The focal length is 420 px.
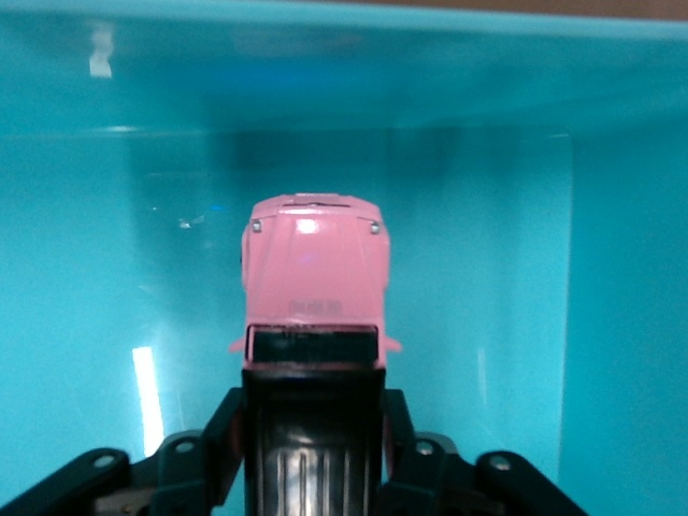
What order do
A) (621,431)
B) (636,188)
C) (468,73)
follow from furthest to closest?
(621,431)
(636,188)
(468,73)

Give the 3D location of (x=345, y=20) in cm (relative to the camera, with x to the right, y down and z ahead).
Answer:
(0.0, -5.8, 10.0)

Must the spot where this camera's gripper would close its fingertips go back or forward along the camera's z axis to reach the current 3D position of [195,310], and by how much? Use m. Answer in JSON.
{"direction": "forward", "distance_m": 0.022}

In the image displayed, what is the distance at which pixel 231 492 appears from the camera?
197 mm

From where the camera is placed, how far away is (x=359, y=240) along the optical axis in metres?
0.136

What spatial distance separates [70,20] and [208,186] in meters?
0.092

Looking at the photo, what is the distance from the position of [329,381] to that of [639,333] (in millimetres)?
165

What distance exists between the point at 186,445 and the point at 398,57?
12.6 cm

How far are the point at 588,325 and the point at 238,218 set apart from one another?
7.71 inches

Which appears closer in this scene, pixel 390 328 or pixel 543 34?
pixel 543 34

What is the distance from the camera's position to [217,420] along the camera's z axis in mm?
132

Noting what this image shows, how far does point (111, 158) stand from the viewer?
168 millimetres

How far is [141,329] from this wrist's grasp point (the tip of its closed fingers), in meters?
0.086

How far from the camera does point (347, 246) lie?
135 millimetres

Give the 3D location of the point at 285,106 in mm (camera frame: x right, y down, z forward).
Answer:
(-23, -59, 159)

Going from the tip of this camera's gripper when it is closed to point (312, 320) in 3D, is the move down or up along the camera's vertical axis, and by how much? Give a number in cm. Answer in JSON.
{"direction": "up", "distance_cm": 4.0}

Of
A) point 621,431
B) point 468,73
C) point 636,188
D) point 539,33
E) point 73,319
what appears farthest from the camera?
point 621,431

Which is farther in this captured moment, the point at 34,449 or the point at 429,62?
the point at 34,449

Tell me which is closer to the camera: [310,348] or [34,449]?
[310,348]

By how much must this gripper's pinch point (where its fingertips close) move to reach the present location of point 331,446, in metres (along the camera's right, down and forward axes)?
(0.006, -0.003, -0.038)

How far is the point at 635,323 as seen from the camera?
0.203 m

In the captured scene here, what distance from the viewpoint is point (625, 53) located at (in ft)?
0.420

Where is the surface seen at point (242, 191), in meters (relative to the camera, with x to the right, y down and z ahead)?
(-0.046, -0.030, 0.184)

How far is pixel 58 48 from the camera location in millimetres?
101

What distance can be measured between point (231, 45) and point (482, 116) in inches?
5.06

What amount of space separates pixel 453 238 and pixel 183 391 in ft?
0.495

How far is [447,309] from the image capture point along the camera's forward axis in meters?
0.221
